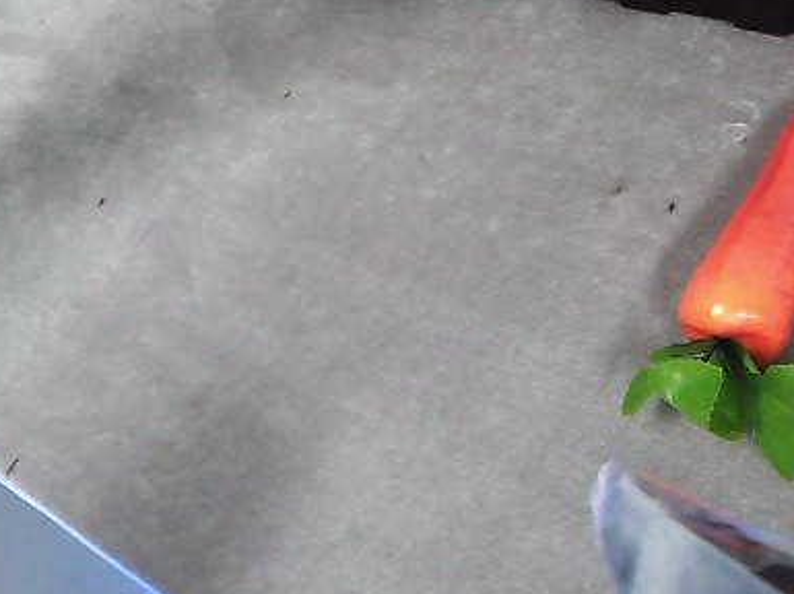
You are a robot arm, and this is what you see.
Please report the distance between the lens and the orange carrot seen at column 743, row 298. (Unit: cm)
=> 33.4 cm
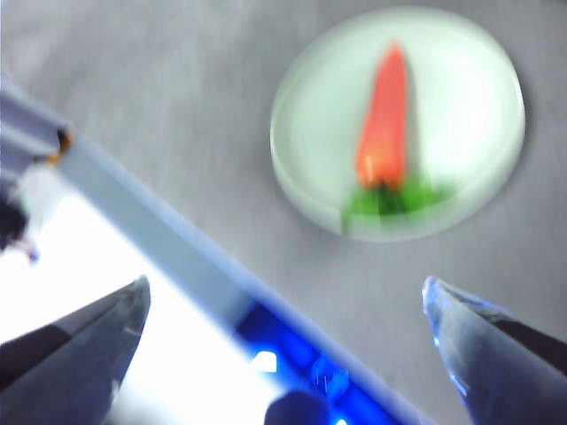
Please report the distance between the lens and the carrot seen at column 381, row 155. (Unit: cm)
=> 30.2 cm
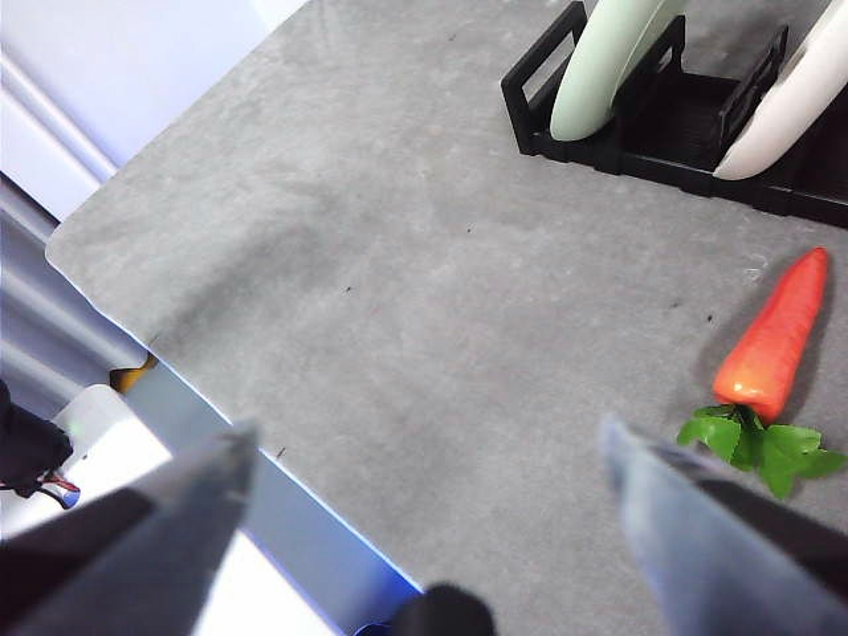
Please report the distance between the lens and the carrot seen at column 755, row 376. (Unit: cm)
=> 33.9 cm
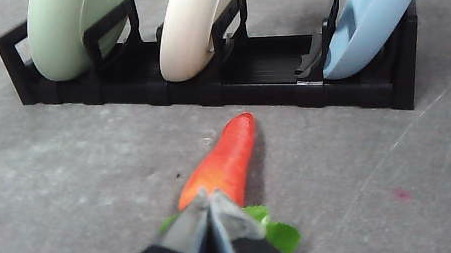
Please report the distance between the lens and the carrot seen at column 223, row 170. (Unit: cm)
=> 29.2 cm
